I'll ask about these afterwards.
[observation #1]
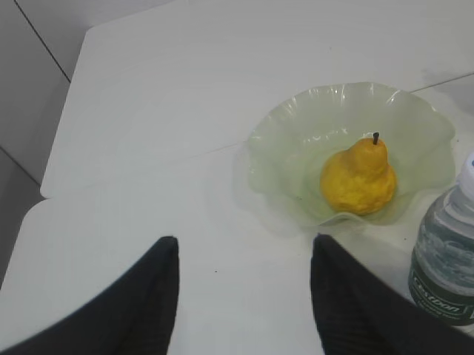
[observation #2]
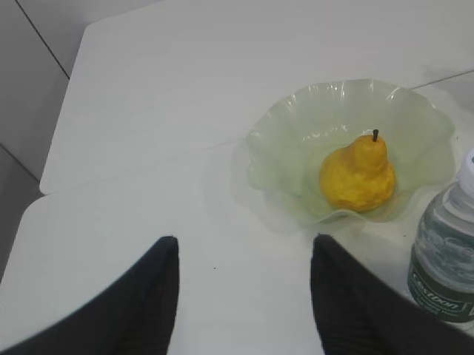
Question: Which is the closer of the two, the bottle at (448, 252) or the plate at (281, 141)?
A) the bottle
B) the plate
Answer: A

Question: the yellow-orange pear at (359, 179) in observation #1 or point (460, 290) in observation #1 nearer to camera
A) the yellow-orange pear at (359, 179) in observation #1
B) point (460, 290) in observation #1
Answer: B

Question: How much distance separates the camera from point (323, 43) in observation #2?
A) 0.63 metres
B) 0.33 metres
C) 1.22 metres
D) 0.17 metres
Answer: A

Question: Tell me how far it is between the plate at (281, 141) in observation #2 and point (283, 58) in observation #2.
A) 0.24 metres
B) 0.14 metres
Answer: A

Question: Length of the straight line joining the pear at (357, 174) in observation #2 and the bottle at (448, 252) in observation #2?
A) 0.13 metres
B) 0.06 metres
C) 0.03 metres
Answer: A

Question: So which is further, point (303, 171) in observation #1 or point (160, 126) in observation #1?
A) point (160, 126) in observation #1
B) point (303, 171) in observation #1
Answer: A

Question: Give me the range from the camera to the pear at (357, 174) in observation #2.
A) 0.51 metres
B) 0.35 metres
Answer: B

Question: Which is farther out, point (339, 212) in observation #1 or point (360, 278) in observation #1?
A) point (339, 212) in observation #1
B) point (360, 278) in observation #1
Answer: A

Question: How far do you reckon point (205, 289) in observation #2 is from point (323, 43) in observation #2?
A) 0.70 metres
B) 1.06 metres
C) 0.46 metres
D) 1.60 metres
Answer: C

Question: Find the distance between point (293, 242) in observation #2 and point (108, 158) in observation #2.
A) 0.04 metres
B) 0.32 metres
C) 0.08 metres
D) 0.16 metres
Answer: B

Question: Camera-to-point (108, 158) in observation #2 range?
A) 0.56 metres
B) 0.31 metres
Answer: A

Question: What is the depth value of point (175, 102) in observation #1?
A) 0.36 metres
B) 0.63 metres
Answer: B

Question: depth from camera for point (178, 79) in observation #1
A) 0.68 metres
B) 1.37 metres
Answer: A

